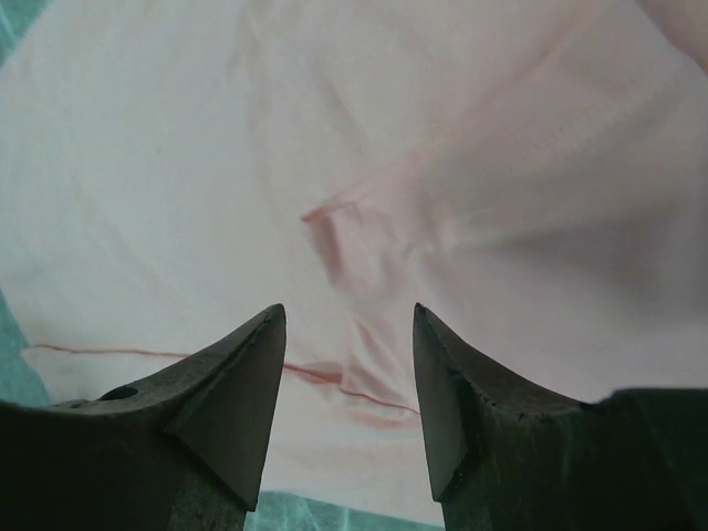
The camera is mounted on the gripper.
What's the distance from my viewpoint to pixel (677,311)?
15.1 centimeters
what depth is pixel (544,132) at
15.5 centimeters
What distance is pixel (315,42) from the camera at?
18.9 centimeters
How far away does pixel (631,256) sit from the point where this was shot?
15.3 centimeters
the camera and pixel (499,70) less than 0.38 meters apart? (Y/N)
Y
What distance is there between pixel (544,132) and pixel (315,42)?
10.5 centimeters
